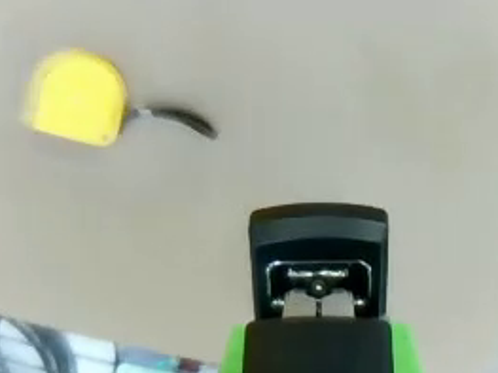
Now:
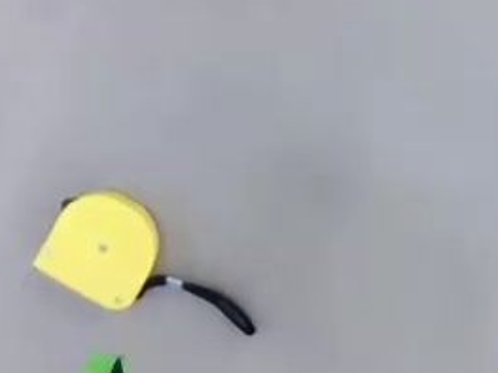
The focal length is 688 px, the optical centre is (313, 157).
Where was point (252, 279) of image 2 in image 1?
[203, 92]
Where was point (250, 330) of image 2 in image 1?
[213, 134]
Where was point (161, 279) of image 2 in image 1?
[134, 112]
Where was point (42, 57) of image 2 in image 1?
out of view
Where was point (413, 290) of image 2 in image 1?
[334, 71]
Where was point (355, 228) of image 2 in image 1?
[273, 31]
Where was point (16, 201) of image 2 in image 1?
[7, 85]
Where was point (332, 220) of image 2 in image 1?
[253, 30]
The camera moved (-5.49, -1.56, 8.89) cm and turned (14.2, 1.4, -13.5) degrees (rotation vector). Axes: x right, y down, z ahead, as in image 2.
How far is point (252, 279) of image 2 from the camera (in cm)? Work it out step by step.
Same point in image 1: (203, 92)
Lens distortion: small
Corrected for the turn = (203, 92) rotated by (-14.2, -1.4, 13.5) degrees = (184, 236)
Parallax in x = 184 - 252 = -68 px
Pixels from centre = 184 - 313 = -129 px
Depth = (focal length · move right - pixels from centre · move ahead) / parallax = (688 · (-5.49) - (-129) · 8.89) / (-68) = (-3777.12 - (-1146.81)) / (-68) = -2630.31 / (-68) = 38.7 cm
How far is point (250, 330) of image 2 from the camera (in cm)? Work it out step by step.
Same point in image 1: (213, 134)
Lens distortion: small
Corrected for the turn = (213, 134) rotated by (-14.2, -1.4, 13.5) degrees = (182, 280)
Parallax in x = 182 - 250 = -68 px
Pixels from centre = 182 - 313 = -131 px
Depth = (focal length · move right - pixels from centre · move ahead) / parallax = (688 · (-5.49) - (-131) · 8.89) / (-68) = (-3777.12 - (-1164.59)) / (-68) = -2612.53 / (-68) = 38.4 cm
